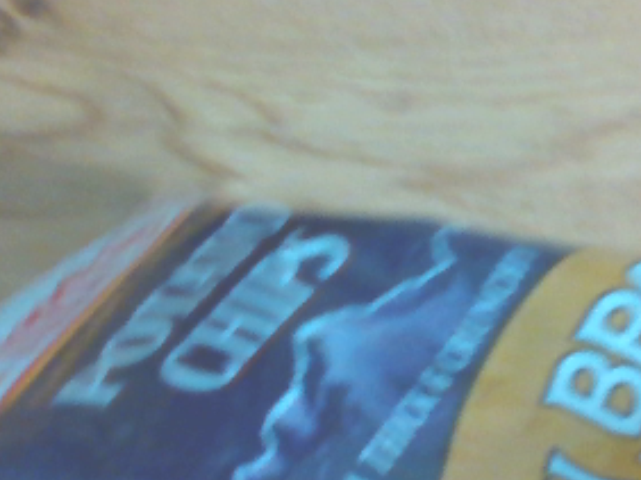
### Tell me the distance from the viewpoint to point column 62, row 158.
10.9 inches.

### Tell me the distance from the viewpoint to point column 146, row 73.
11.4 inches.

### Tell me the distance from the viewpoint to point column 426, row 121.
12.4 inches.

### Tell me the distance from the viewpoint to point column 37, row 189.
10.7 inches.

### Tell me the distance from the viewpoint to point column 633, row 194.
12.9 inches.

